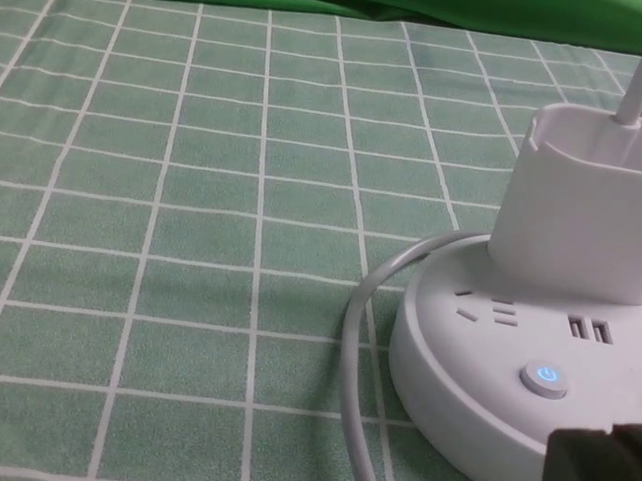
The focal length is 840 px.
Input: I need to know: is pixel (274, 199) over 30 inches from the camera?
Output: No.
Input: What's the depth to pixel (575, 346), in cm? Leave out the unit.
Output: 31.0
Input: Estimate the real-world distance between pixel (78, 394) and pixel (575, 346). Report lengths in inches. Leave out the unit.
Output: 7.1
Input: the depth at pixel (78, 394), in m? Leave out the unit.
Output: 0.300
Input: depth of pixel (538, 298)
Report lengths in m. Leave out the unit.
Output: 0.331
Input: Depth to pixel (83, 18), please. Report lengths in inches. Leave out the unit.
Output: 22.5
